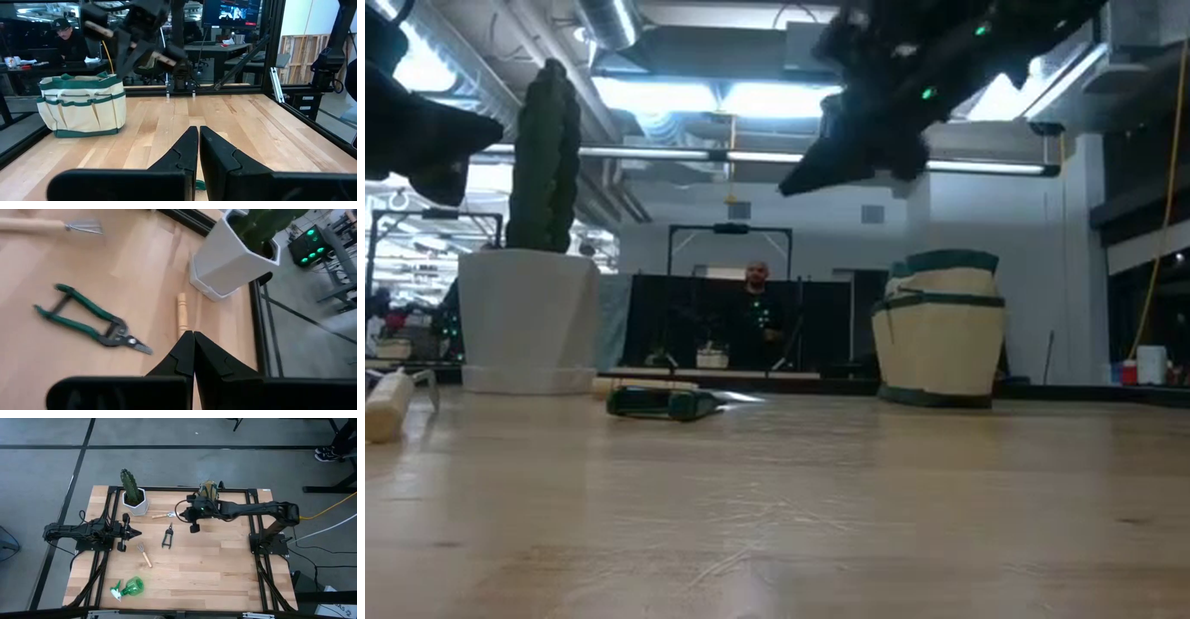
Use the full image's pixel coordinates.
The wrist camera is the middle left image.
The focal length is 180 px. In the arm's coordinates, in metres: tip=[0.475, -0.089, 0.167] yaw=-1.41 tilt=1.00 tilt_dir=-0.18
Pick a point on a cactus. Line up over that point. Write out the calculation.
Cactus: pixel (262, 223)
Where the gripper would land: (124, 384)
Error right in the picture ≈ 0.143 m
Error up in the picture ≈ 0.227 m
Picture right, in the arm's axes = (cos(yaw), sin(yaw)) = (cos(-1.41), sin(-1.41)) = (0.160, -0.987)
Picture up, in the arm's axes = (-sin(yaw), cos(yaw)) = (0.987, 0.160)
Move = error right × picture right + error up × picture up = 0.143 × (0.160, -0.987) + 0.227 × (0.987, 0.160) = (0.247, -0.105) m
Target = tip + move = (0.475, -0.089) + (0.247, -0.105) = (0.722, -0.194) m
Distance to move = √(0.247² + (-0.105)²) = 0.268 m
Lined up before moving (within 0.02 m)? 0.268 ≥ 0.02, so no
